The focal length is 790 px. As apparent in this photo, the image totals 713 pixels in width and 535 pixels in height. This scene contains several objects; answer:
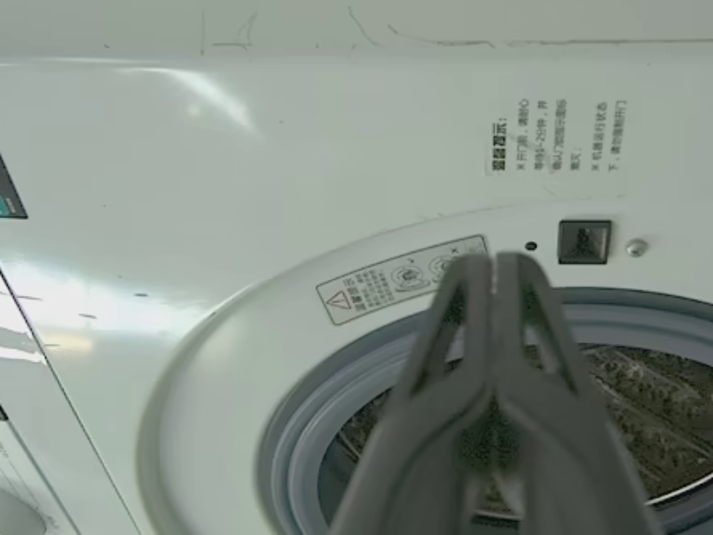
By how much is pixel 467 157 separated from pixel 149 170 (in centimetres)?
11.6

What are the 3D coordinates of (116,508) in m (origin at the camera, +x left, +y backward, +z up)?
(0.131, -0.469, -0.133)

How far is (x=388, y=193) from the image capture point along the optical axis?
29.4cm

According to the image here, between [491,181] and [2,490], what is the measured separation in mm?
350

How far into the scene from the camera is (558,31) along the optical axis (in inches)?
10.00

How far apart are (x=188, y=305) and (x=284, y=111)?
0.358 feet

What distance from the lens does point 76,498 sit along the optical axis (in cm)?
46.8

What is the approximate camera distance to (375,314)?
1.200 ft

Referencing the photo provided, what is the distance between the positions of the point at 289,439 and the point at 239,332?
8.2 centimetres

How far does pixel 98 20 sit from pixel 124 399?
7.24 inches

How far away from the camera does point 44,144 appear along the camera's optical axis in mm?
302

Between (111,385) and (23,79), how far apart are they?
0.161 m

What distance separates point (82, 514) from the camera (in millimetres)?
479

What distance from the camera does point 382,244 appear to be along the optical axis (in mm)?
334

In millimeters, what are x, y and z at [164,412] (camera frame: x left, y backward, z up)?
(95, -420, -72)

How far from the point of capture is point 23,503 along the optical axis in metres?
0.484

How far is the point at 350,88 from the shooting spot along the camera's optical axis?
268 millimetres

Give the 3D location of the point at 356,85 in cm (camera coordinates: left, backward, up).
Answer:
(0.0, -26.7, 6.2)
